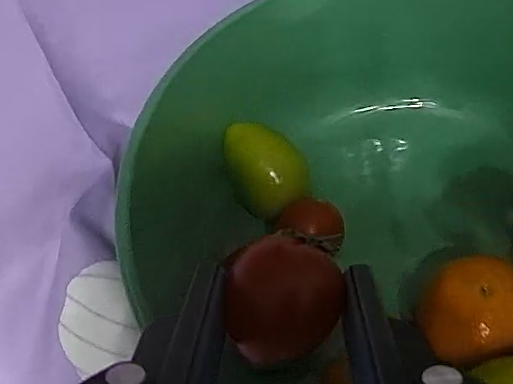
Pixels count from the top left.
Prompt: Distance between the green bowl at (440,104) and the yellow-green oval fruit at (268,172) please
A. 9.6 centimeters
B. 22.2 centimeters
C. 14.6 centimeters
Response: A. 9.6 centimeters

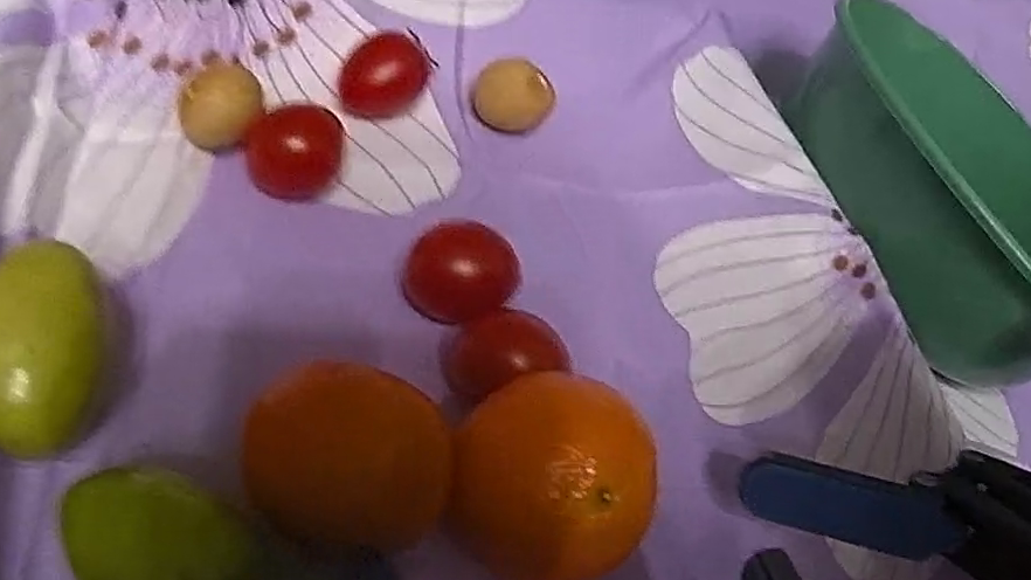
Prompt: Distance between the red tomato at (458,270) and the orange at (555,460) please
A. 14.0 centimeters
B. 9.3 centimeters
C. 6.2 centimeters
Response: C. 6.2 centimeters

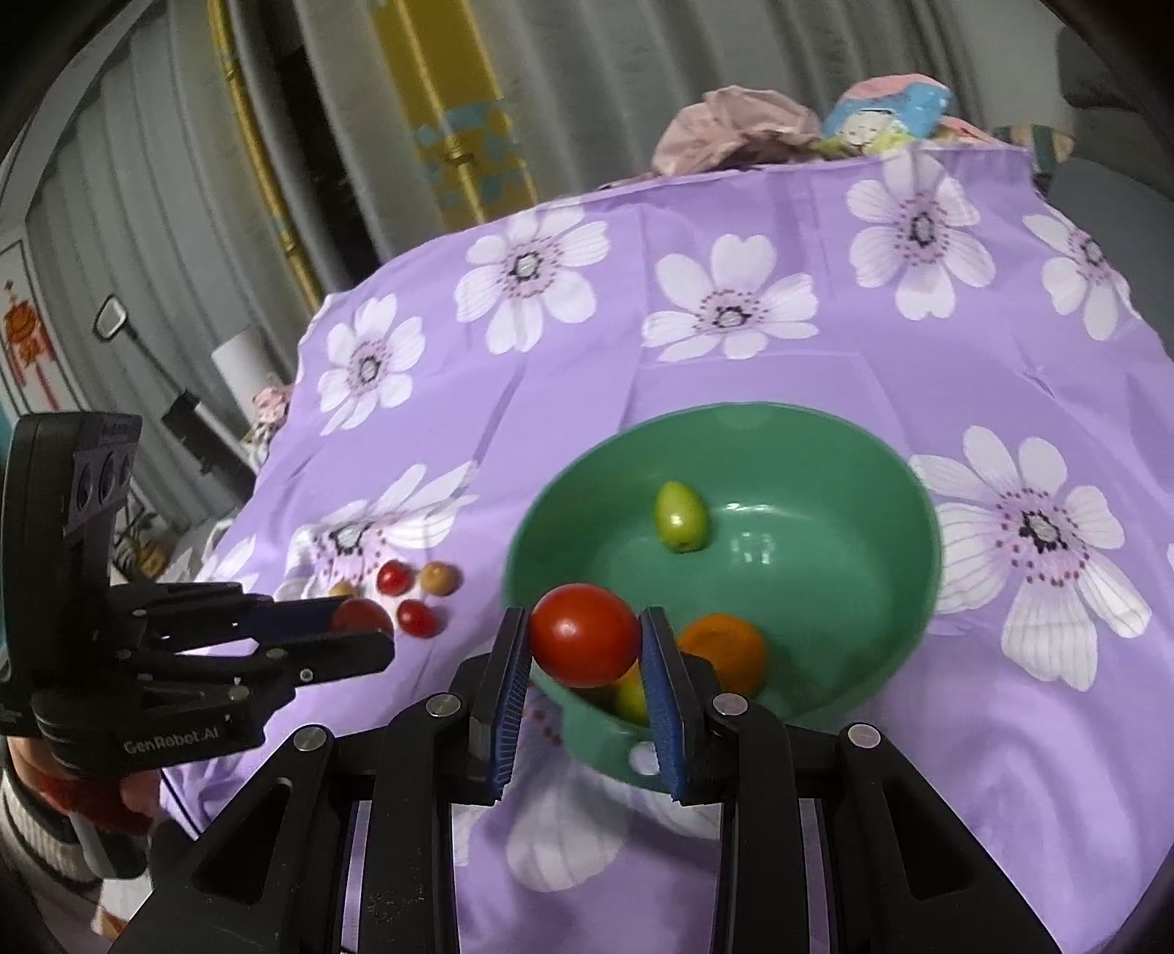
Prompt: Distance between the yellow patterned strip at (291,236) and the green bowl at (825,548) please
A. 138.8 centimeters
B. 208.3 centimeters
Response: A. 138.8 centimeters

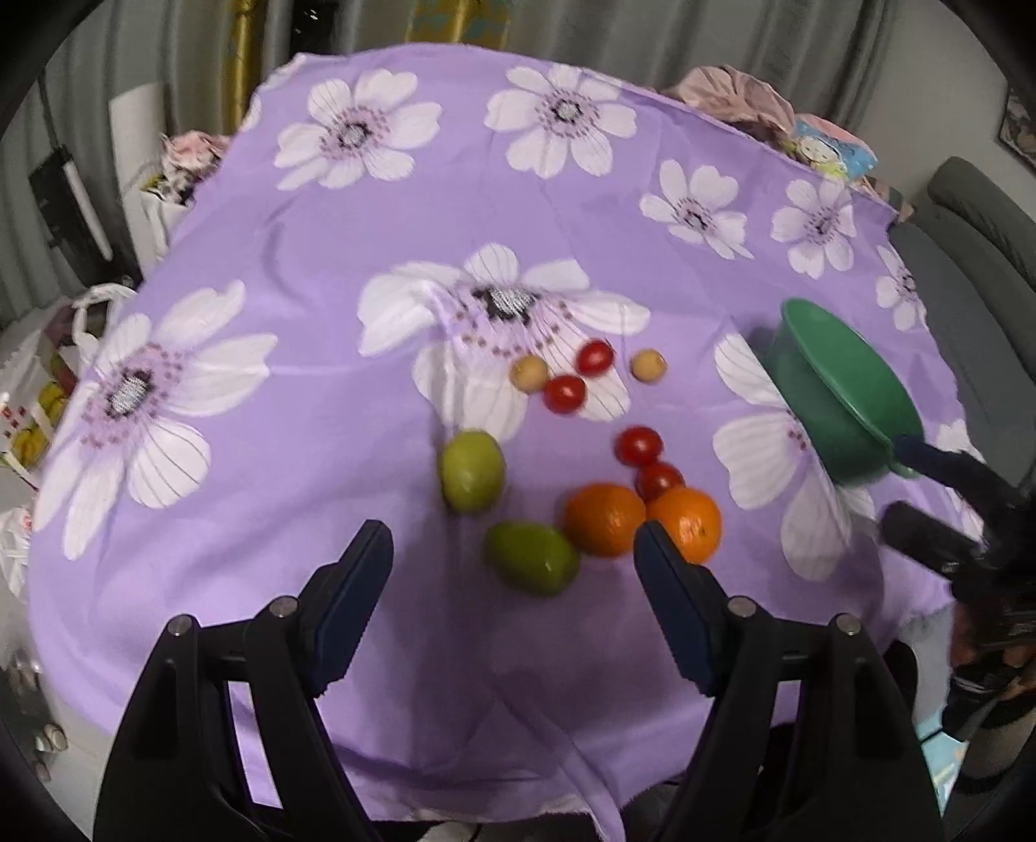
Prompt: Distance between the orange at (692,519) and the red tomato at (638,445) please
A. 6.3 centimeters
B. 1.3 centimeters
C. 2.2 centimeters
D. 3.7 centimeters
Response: A. 6.3 centimeters

